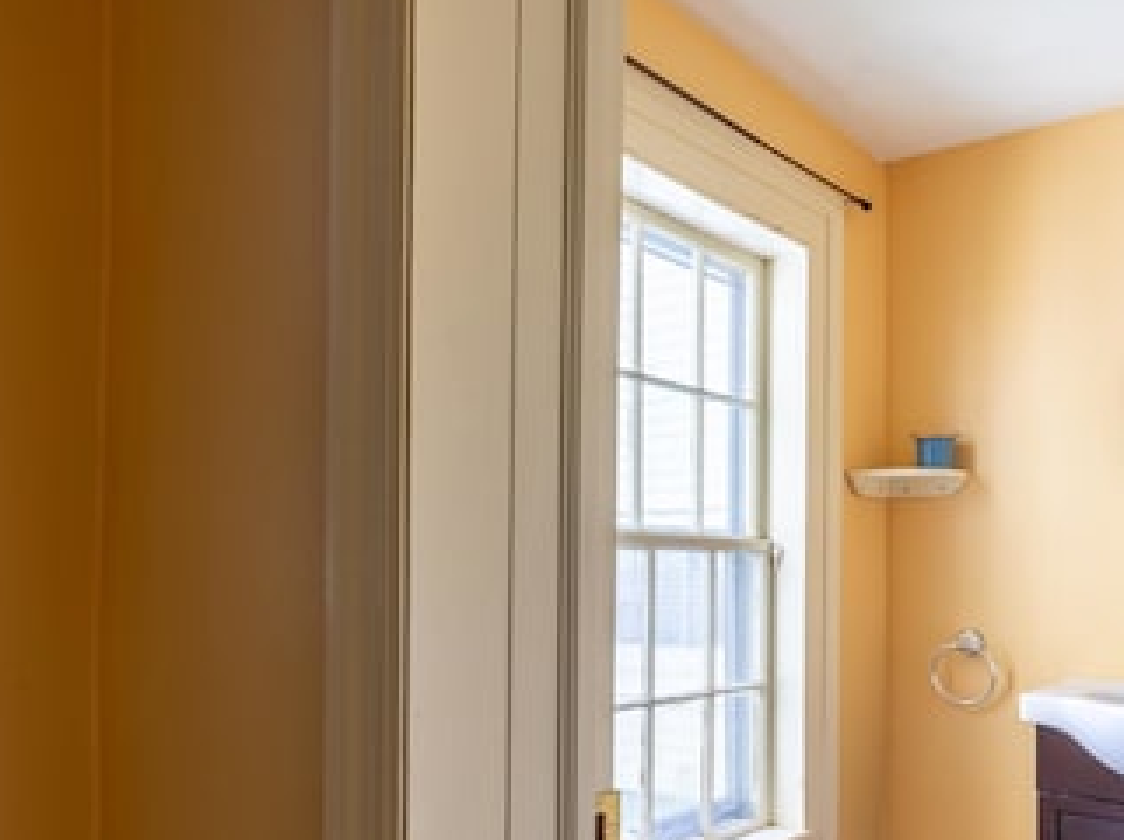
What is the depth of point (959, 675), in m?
2.67
